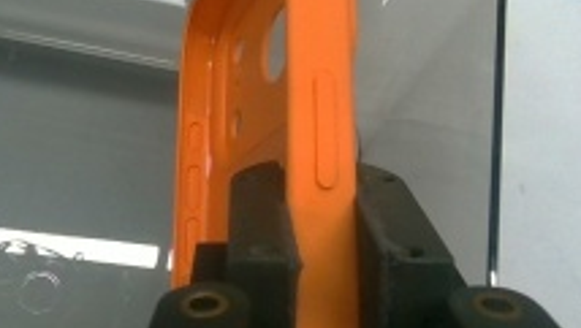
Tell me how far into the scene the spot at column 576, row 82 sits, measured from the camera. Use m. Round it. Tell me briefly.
I'd say 0.23m.
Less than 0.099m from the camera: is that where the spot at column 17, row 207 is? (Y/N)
N.
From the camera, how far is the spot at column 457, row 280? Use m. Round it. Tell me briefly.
Looks like 0.07m.
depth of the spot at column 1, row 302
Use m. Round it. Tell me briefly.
Around 0.17m.
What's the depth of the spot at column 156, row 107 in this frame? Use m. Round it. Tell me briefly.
The spot at column 156, row 107 sits about 0.20m away.
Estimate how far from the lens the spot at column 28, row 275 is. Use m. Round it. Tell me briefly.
Close to 0.17m.
